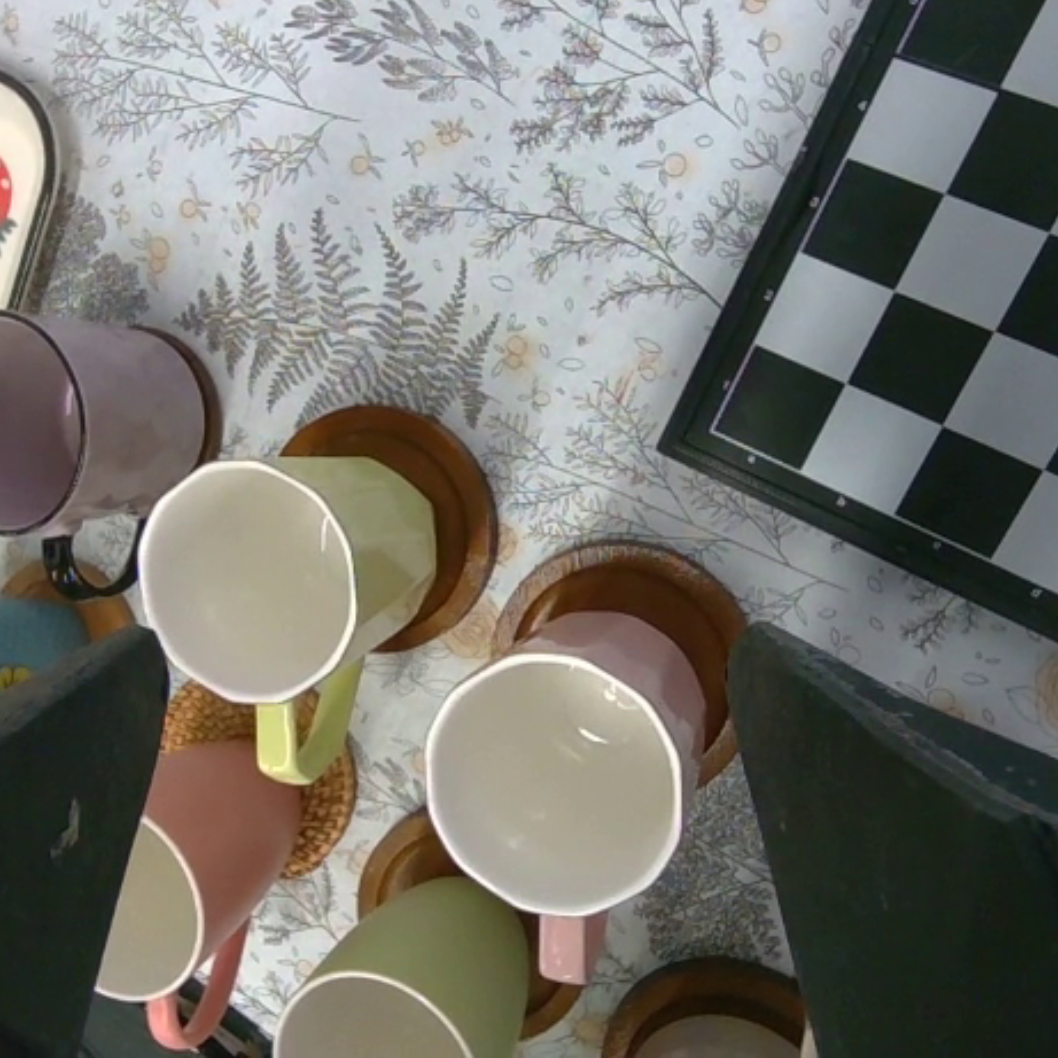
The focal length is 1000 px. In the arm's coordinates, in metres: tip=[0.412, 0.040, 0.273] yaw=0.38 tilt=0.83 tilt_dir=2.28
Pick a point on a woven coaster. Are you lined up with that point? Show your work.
Woven coaster: pixel (209, 724)
Spot straight below the gripper: (675, 502)
Error right in the picture ≈ -0.219 m
Error up in the picture ≈ -0.113 m
Picture right, in the arm's axes = (cos(yaw), sin(yaw)) = (cos(0.38), sin(0.38)) = (0.929, 0.371)
Picture up, in the arm's axes = (-sin(yaw), cos(yaw)) = (-0.371, 0.929)
Move = error right × picture right + error up × picture up = -0.219 × (0.929, 0.371) + (-0.113) × (-0.371, 0.929) = (-0.162, -0.186) m
Target = tip + move = (0.412, 0.040) + (-0.162, -0.186) = (0.250, -0.146) m
Length of the move = √((-0.162)² + (-0.186)²) = 0.247 m
Lined up (within 0.02 m)? 0.247 ≥ 0.02, so no
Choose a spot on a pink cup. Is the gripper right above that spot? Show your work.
Pink cup: pixel (568, 730)
Spot straight below the gripper: (675, 502)
Error right in the picture ≈ -0.033 m
Error up in the picture ≈ -0.085 m
Picture right, in the arm's axes = (cos(yaw), sin(yaw)) = (cos(0.38), sin(0.38)) = (0.929, 0.371)
Picture up, in the arm's axes = (-sin(yaw), cos(yaw)) = (-0.371, 0.929)
Move = error right × picture right + error up × picture up = -0.033 × (0.929, 0.371) + (-0.085) × (-0.371, 0.929) = (0.001, -0.091) m
Target = tip + move = (0.412, 0.040) + (0.001, -0.091) = (0.413, -0.051) m
Length of the move = √(0.001² + (-0.091)²) = 0.091 m
Lined up (within 0.02 m)? 0.091 ≥ 0.02, so no
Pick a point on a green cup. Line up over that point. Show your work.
Green cup: pixel (425, 990)
Spot straight below the gripper: (675, 502)
Error right in the picture ≈ -0.068 m
Error up in the picture ≈ -0.163 m
Picture right, in the arm's axes = (cos(yaw), sin(yaw)) = (cos(0.38), sin(0.38)) = (0.929, 0.371)
Picture up, in the arm's axes = (-sin(yaw), cos(yaw)) = (-0.371, 0.929)
Move = error right × picture right + error up × picture up = -0.068 × (0.929, 0.371) + (-0.163) × (-0.371, 0.929) = (-0.003, -0.177) m
Target = tip + move = (0.412, 0.040) + (-0.003, -0.177) = (0.409, -0.137) m
Length of the move = √((-0.003)² + (-0.177)²) = 0.177 m
Lined up to begin with (within 0.02 m)? 0.177 ≥ 0.02, so no
